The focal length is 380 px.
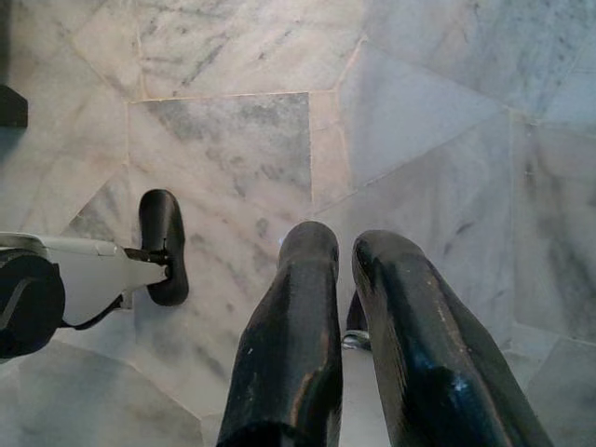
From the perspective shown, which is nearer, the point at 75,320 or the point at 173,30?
the point at 75,320

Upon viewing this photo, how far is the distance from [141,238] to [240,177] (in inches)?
8.05

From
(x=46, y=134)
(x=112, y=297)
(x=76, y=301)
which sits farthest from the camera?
(x=46, y=134)

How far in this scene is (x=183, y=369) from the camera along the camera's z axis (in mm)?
644

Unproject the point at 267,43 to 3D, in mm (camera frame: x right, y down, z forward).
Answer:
(-52, -296, 624)

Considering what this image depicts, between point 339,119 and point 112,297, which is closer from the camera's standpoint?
point 112,297

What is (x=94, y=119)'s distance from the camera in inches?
25.50

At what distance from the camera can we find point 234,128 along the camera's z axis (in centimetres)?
63.1

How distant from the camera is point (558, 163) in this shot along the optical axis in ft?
1.98

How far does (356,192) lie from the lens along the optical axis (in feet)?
2.03

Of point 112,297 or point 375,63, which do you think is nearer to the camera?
point 112,297

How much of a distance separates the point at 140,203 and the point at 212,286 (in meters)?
0.19

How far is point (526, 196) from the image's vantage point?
60.8 centimetres

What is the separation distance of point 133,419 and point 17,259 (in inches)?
19.50

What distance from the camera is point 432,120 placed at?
0.61 meters

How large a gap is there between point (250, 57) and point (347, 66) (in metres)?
0.16

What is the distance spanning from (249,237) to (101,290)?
261 mm

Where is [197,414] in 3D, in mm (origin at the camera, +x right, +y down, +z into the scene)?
(-175, 340, 645)

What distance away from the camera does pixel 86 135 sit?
0.65 m

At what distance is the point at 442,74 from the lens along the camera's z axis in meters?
0.61

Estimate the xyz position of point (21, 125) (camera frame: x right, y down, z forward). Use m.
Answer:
(-0.484, -0.165, 0.647)

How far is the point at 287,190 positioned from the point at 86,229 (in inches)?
14.25

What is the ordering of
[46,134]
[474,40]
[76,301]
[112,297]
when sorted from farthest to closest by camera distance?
[46,134] > [474,40] > [112,297] > [76,301]
